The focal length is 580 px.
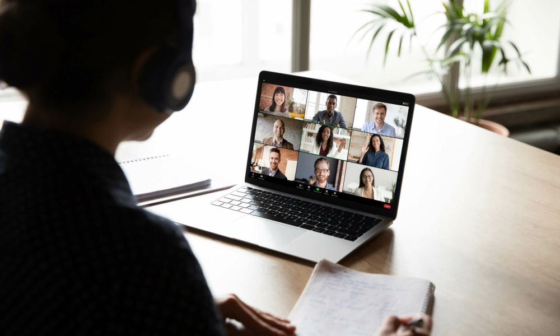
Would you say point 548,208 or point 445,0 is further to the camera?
point 445,0

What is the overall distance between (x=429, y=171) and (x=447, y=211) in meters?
0.22

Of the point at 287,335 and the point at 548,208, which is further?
the point at 548,208

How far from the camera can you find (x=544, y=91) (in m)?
4.06

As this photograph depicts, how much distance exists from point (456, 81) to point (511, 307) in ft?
9.69

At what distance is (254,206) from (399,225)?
285 millimetres

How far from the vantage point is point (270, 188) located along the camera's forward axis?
123 centimetres

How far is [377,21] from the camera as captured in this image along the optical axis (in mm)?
3021

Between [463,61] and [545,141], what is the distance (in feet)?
2.49

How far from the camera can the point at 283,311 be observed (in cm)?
86

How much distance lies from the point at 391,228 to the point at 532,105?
3.23 m

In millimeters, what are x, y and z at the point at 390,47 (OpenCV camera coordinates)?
(670, -734, 3549)

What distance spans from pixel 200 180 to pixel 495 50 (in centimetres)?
222

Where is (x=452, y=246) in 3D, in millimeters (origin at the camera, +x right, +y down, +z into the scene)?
(307, 139, 1040)

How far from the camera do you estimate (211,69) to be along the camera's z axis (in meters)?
3.14

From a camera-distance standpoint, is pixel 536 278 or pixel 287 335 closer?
pixel 287 335

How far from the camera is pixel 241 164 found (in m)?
1.41

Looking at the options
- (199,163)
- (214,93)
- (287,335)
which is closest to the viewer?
(287,335)

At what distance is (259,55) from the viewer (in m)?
3.17

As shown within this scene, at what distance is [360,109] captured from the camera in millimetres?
1156

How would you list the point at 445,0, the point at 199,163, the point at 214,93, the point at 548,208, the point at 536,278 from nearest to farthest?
the point at 536,278 → the point at 548,208 → the point at 199,163 → the point at 214,93 → the point at 445,0

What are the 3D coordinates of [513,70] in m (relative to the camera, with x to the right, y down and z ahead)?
(1.64, -0.68, 4.11)

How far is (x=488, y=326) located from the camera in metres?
0.82
